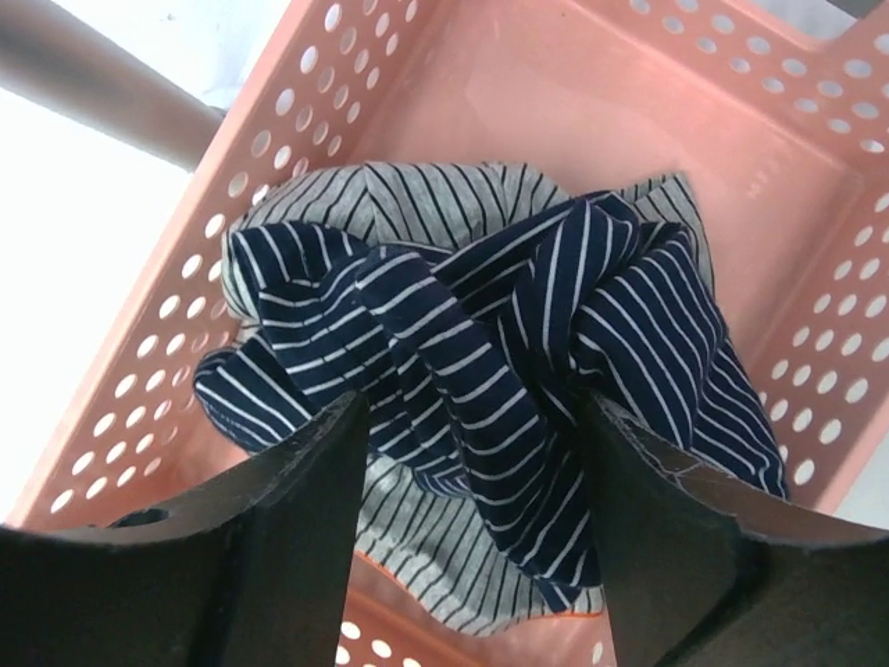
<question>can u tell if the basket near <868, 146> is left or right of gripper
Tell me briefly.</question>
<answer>Right, as far as I can tell.</answer>
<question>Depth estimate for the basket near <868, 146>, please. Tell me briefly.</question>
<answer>About 226 mm.</answer>
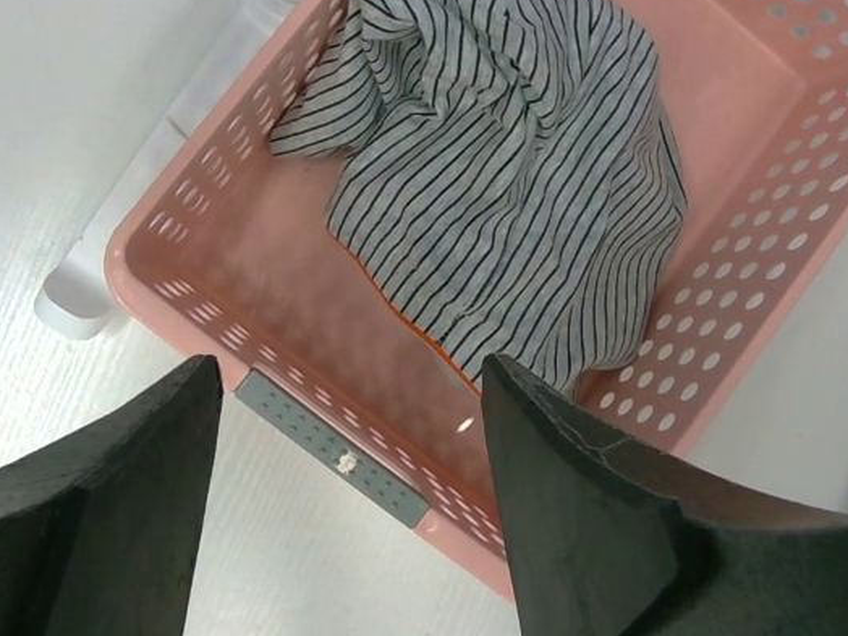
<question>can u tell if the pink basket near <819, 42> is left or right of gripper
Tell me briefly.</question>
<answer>Right, as far as I can tell.</answer>
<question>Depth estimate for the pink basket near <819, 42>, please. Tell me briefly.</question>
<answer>About 324 mm.</answer>
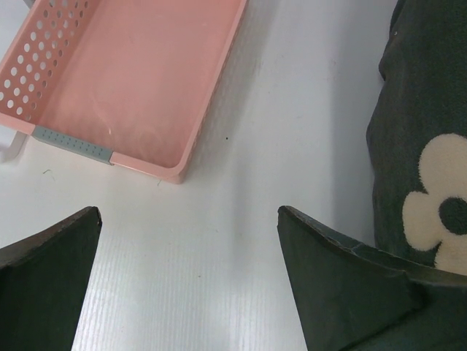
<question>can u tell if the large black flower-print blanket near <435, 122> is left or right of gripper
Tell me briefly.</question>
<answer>Right, as far as I can tell.</answer>
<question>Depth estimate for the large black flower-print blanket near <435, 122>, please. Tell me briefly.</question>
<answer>About 203 mm.</answer>
